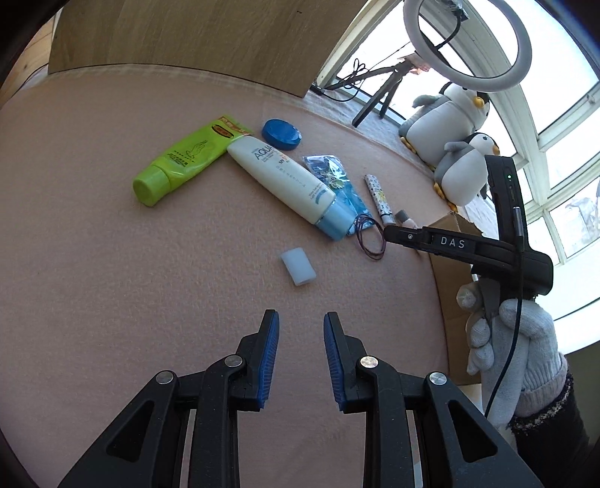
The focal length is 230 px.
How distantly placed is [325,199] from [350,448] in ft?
0.77

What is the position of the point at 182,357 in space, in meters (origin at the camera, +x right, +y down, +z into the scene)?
(-0.080, 0.068, 0.130)

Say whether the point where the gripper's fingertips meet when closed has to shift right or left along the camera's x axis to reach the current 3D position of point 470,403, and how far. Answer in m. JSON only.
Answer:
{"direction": "right", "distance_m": 0.054}

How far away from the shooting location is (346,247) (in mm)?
241

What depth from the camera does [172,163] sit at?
0.16 m

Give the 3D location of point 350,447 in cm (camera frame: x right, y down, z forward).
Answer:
(4.4, 17.1, 15.2)

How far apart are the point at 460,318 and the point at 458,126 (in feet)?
1.51

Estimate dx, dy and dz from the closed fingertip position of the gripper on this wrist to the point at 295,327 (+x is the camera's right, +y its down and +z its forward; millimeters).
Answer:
(-4, 22, 49)

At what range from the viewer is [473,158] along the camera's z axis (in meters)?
0.38

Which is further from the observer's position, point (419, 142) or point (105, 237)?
point (419, 142)

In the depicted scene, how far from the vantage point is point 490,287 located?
0.15 m

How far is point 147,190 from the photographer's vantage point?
0.14 metres

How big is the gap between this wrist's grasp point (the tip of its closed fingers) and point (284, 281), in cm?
6.4

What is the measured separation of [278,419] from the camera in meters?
0.14

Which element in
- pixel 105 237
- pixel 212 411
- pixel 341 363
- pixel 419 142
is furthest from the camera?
pixel 419 142

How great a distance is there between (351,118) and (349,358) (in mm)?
467

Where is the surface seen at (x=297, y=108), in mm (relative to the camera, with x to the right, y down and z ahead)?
(-7, -238, 319)

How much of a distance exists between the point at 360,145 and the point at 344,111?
12.0cm

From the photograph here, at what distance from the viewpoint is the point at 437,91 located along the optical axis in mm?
424

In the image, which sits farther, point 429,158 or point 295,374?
point 429,158

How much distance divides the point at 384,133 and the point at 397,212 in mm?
264

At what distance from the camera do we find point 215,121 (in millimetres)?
215

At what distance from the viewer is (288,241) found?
0.21m

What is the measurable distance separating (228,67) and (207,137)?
20.7 cm

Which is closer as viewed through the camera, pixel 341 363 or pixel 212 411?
pixel 212 411

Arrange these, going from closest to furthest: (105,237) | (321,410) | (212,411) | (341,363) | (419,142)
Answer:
(212,411)
(341,363)
(105,237)
(321,410)
(419,142)

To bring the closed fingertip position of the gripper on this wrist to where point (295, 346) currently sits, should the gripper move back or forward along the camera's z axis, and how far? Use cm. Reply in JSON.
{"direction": "forward", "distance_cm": 4.2}
